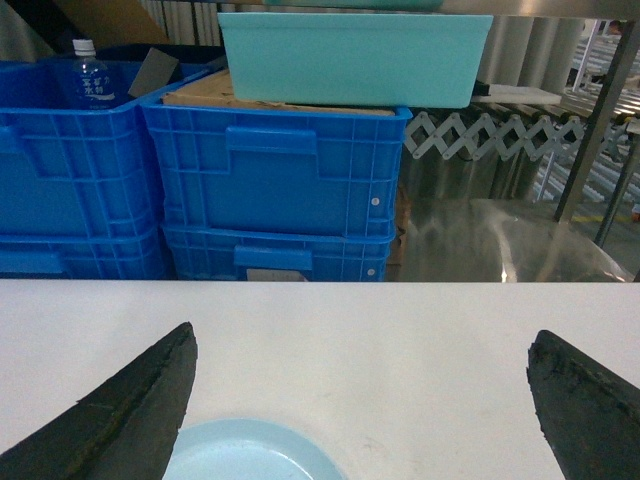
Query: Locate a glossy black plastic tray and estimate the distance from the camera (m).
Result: I can't tell, because I don't see any glossy black plastic tray.
Query: How should the TCP move, along its own three axes, to reach the blue tray at 251,455?
Result: left by 0.070 m / down by 0.227 m / forward by 0.110 m
